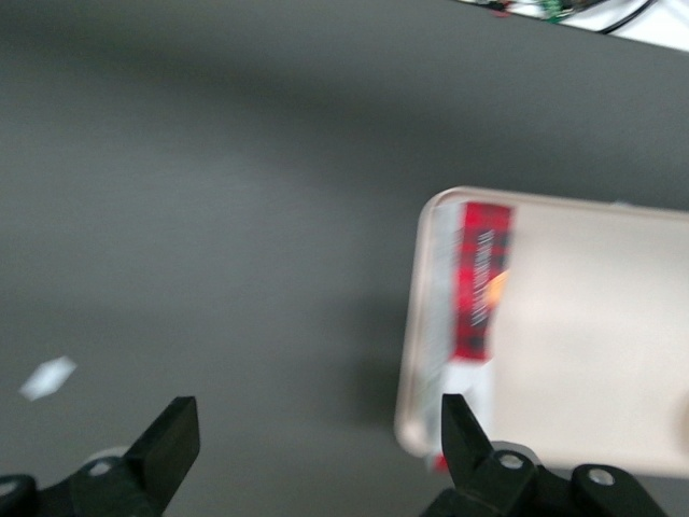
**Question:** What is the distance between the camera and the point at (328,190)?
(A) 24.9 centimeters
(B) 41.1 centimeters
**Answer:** B

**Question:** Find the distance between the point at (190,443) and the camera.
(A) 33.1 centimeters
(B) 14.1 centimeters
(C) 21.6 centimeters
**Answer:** B

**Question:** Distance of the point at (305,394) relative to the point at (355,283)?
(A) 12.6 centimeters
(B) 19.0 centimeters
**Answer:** A

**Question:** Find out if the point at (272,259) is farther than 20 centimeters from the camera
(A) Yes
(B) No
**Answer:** A

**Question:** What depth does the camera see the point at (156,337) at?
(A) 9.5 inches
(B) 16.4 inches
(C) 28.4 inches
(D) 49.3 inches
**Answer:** B

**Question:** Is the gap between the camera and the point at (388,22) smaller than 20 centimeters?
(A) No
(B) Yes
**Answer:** A

